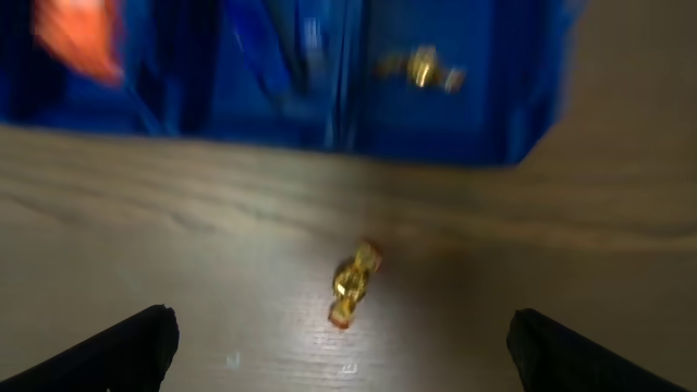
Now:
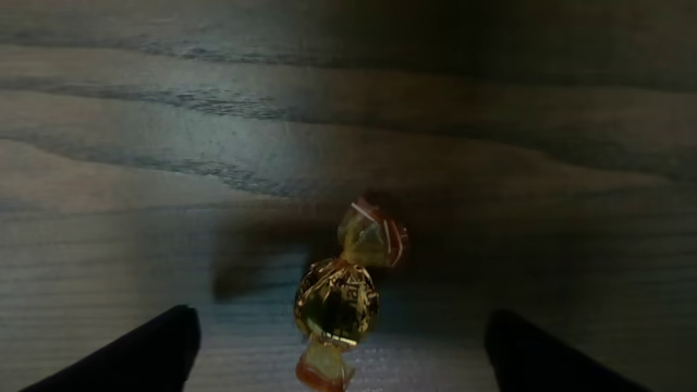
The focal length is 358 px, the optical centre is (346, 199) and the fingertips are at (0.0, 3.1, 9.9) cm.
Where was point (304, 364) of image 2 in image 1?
[332, 315]
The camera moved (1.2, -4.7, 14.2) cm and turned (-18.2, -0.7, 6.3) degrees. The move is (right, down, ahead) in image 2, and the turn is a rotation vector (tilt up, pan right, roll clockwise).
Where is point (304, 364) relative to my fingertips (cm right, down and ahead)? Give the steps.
Same point in image 1: (332, 315)
Lens distortion: small
With the camera's turn undone = (332, 315) rotated by (18.2, 0.7, -6.3) degrees = (343, 198)
Disparity in y = 198 − 364 = -166 px
Pixels from centre = 198 − 199 = -1 px
Depth = (focal length × move down − pixels from centre × move ahead) ÷ disparity = (358 × (-4.7) − (-1) × 14.2) ÷ (-166) = (-1682.6 − (-14.2)) ÷ (-166) = -1668.4 ÷ (-166) = 10.1 cm
Right of the camera = (x − centre x) × depth ÷ focal length = (304 − 346) × 10.1 ÷ 358 = -1.2 cm
Down from the camera = (y − centre y) × depth ÷ focal length = (364 − 199) × 10.1 ÷ 358 = 4.7 cm
Offset = (right, down, depth) − fingertips = (-1.2, 4.7, 10.1) − (0.0, 3.1, 9.9) = (-1.2, 1.6, 0.2) cm
Between the fingers? maybe
